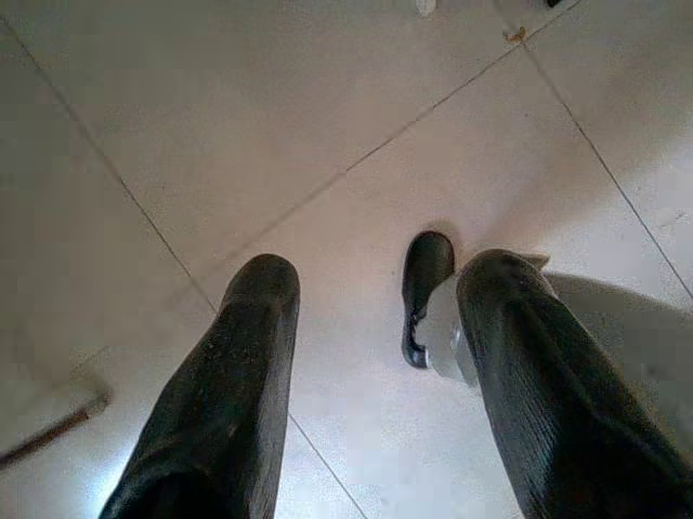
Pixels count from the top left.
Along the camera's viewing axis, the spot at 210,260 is 0.614 meters out.
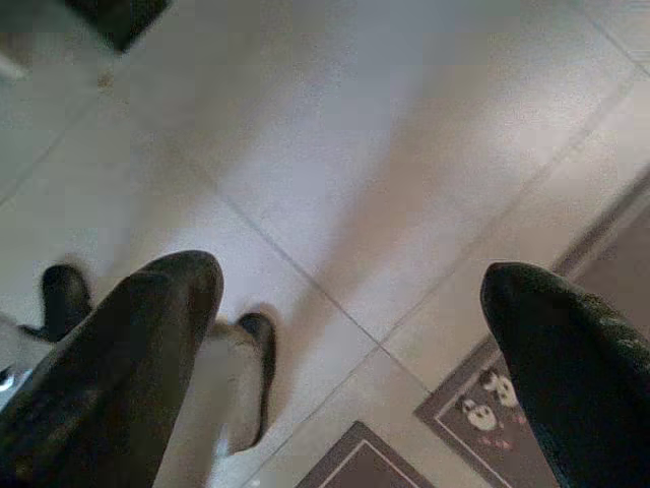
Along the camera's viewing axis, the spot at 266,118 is 0.604 meters out.
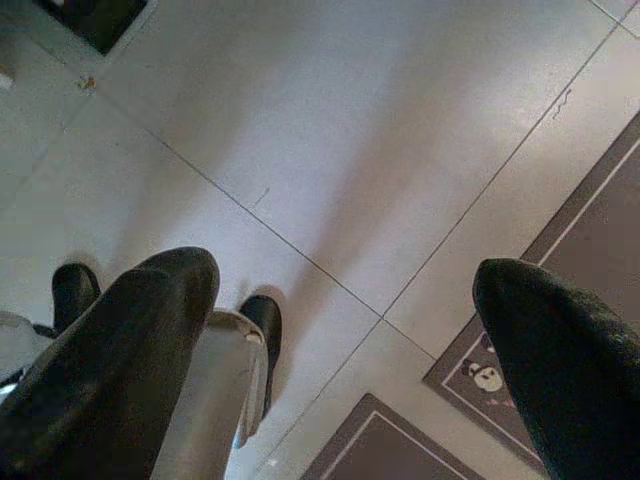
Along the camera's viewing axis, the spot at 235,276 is 0.618 meters out.
